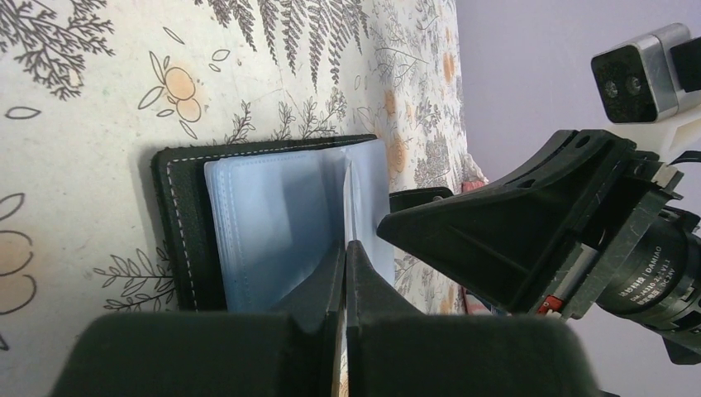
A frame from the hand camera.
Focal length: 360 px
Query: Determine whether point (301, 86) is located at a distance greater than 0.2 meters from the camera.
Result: No.
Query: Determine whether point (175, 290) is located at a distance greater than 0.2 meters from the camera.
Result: No.
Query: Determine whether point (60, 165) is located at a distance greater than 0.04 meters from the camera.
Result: Yes.
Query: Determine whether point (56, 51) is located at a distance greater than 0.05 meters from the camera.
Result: Yes.
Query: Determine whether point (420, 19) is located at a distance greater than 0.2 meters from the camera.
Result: Yes.
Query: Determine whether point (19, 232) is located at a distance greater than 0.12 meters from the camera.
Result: No.
